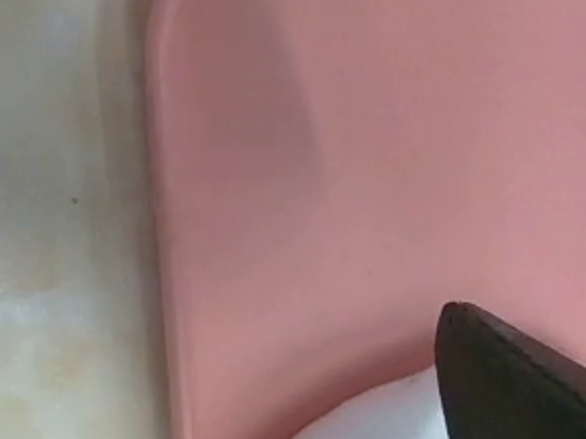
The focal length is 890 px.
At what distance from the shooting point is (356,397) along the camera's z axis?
210 millimetres

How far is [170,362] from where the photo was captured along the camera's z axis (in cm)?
18.4

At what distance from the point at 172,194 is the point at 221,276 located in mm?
23

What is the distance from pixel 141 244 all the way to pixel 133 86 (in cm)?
3.3

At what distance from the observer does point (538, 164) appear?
0.711 feet

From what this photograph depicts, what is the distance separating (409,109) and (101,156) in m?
0.068

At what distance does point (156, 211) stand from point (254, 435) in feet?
0.206

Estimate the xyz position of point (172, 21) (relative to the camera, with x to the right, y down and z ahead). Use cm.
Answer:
(-2.3, -3.7, 16.2)

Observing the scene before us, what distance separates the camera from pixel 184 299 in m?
0.182

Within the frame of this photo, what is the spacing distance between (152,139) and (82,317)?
3.9 centimetres

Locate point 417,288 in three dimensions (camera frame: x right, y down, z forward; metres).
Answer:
(0.028, 0.016, 0.213)

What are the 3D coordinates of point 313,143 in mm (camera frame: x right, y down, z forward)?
(4, -16, 185)

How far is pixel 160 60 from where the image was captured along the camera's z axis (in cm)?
16.3

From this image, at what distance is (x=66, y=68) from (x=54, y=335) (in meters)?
0.055

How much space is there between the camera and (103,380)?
7.23 inches

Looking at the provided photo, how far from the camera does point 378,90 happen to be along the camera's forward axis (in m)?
0.188

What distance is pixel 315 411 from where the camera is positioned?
212 mm

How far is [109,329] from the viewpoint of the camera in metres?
0.180
